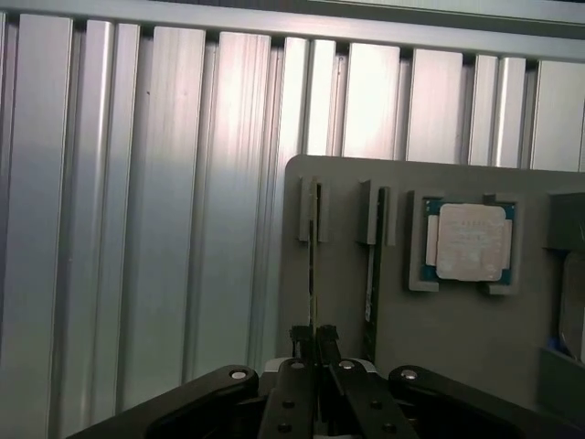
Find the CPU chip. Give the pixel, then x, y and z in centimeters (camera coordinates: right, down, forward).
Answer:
(471, 240), at (10.2, 1.0, 20.2)

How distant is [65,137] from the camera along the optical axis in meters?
0.218

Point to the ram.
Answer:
(313, 265)

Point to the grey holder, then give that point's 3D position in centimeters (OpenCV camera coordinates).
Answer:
[457, 347], at (10.0, 7.4, 21.5)

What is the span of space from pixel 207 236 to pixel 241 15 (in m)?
0.136

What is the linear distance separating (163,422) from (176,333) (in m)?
0.148

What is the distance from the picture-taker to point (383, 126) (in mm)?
221

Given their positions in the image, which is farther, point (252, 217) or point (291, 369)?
point (252, 217)

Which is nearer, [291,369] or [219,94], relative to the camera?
[291,369]

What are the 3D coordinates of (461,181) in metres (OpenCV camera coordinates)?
(0.102, -0.026, 0.215)

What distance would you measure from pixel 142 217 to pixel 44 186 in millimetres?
63

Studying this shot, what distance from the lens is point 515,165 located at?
0.733 ft

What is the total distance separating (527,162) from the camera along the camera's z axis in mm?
224

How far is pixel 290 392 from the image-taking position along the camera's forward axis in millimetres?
90

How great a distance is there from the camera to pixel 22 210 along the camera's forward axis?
0.712 ft

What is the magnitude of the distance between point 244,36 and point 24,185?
162 millimetres

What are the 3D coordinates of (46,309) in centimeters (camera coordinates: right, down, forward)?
(-15.0, 5.2, 21.8)

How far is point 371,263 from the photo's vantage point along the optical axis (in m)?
0.207

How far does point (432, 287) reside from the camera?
205 millimetres
